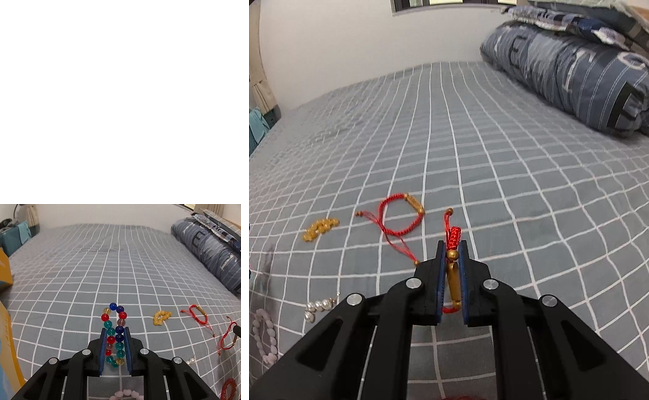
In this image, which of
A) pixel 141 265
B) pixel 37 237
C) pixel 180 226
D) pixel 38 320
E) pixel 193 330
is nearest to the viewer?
pixel 38 320

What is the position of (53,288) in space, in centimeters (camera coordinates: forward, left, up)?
(25.9, 18.2, 3.9)

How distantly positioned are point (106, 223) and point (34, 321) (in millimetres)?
1055

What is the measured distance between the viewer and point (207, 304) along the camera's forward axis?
0.278m

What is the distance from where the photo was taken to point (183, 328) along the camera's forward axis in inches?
8.21

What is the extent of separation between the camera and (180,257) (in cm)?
59.0

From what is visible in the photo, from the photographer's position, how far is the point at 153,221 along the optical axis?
851mm

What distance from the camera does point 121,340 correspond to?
0.117 meters

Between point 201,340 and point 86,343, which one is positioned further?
point 201,340

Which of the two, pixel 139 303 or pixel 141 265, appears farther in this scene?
pixel 141 265

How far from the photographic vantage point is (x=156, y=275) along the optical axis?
36.2cm

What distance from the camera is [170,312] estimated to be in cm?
23.4

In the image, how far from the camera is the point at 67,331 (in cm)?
17.8

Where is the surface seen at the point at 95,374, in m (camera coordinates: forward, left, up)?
(0.058, 0.016, -0.047)

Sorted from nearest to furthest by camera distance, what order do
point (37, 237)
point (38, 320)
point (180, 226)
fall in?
point (38, 320) < point (37, 237) < point (180, 226)

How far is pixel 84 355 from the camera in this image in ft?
0.220

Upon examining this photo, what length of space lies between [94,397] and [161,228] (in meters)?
1.290

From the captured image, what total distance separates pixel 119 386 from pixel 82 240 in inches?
29.79

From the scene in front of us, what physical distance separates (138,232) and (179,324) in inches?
33.93

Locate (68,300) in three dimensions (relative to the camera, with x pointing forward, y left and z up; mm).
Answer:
(233, 120, 4)

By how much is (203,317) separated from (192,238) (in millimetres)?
765

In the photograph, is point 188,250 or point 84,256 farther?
point 188,250

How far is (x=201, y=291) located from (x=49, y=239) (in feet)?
3.273
